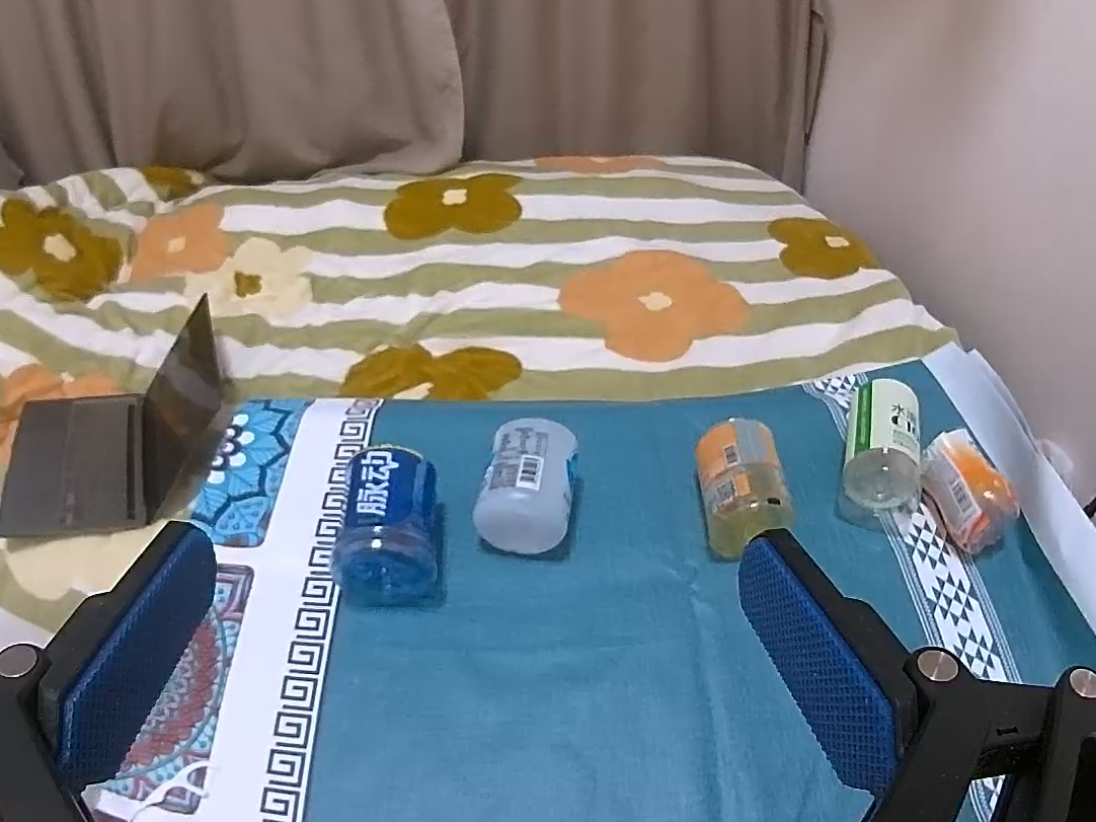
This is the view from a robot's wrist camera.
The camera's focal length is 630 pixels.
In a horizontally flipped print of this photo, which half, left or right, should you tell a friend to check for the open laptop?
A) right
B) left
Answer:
A
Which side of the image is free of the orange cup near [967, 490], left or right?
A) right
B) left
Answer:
B
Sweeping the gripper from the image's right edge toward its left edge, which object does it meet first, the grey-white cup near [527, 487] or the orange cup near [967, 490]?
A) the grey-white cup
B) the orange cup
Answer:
B
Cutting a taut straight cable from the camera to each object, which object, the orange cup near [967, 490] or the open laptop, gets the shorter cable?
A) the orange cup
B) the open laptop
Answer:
A
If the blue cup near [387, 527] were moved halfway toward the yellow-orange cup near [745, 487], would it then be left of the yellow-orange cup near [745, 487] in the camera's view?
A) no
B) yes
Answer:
B
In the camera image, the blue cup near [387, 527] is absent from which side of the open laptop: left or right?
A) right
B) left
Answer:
B
